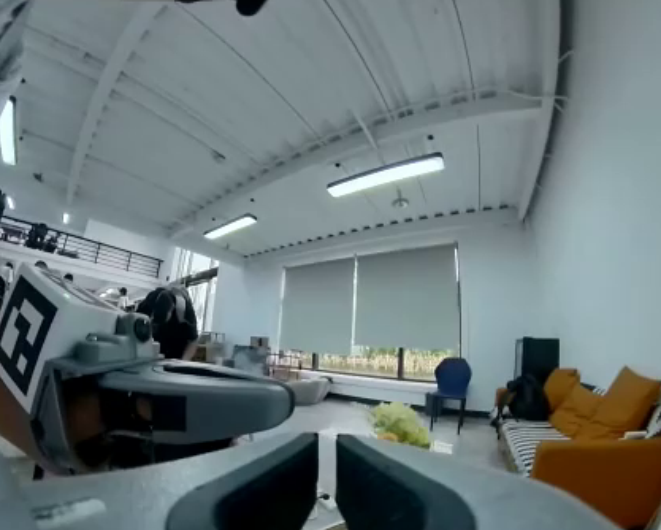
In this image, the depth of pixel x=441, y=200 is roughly 3.29 m.
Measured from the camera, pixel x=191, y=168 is 2.76 m away.
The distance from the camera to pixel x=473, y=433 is 2.00 m.
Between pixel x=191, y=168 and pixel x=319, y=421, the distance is 3.56 m.
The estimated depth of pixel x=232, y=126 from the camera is 2.22 m.
